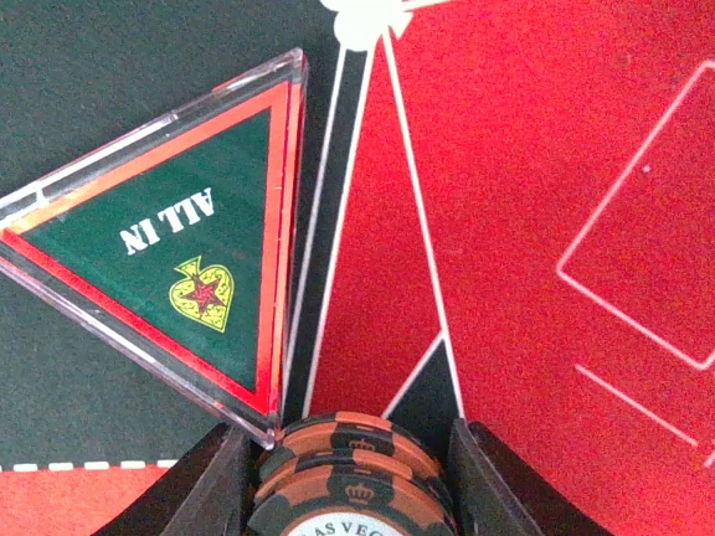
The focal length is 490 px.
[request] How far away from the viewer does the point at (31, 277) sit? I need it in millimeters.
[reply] 90 millimeters
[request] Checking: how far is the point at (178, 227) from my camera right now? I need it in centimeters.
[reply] 8.8 centimeters
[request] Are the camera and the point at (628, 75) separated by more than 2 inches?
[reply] Yes
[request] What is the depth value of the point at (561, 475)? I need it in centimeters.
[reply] 9.6 centimeters
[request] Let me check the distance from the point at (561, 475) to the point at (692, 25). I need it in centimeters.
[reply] 8.6 centimeters
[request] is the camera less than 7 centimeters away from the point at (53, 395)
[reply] No
